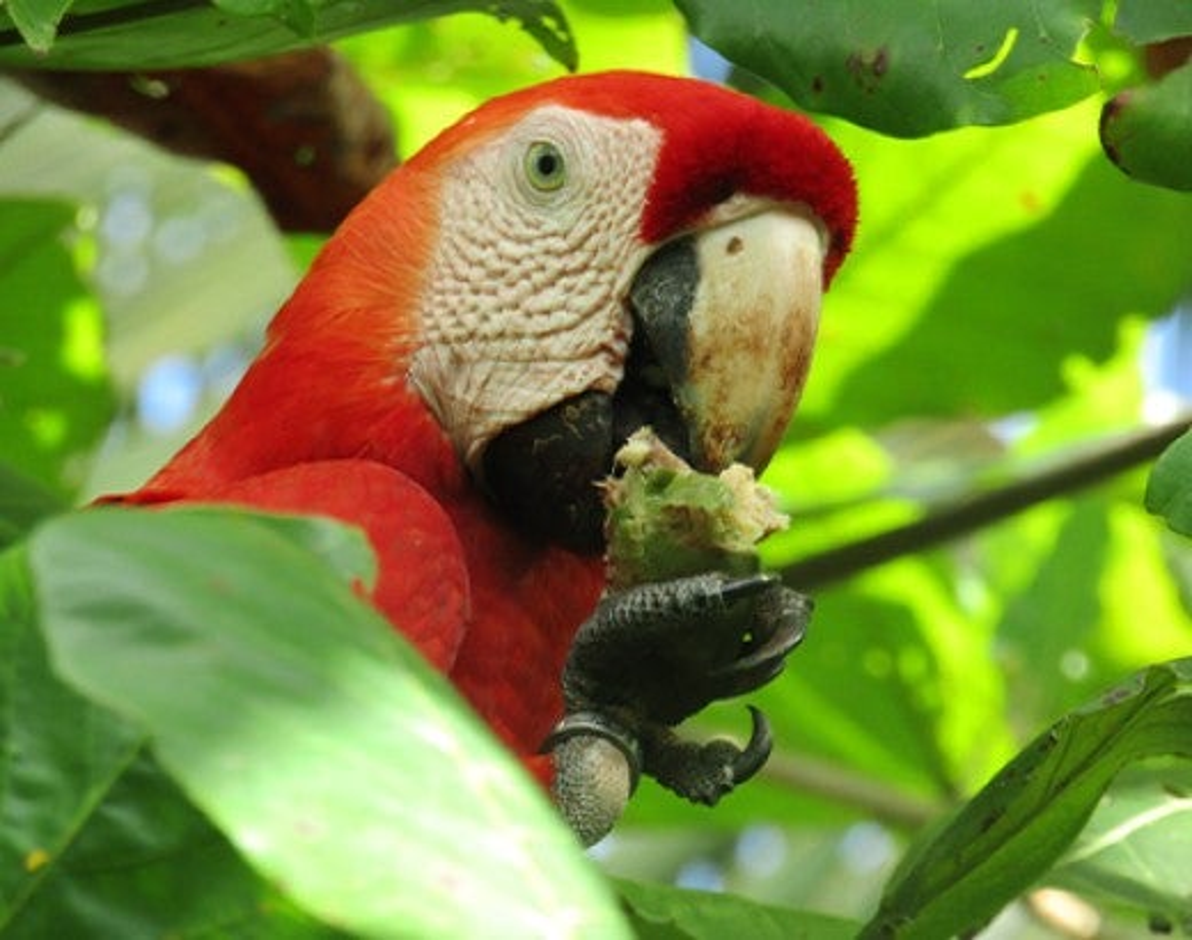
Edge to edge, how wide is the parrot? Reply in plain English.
Measured across, the parrot comes to 15.5 centimeters.
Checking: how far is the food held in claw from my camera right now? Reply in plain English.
In camera coordinates, the food held in claw has a depth of 78.0 centimeters.
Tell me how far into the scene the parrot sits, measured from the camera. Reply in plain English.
From the viewpoint of this photo, the parrot is 84.1 centimeters away.
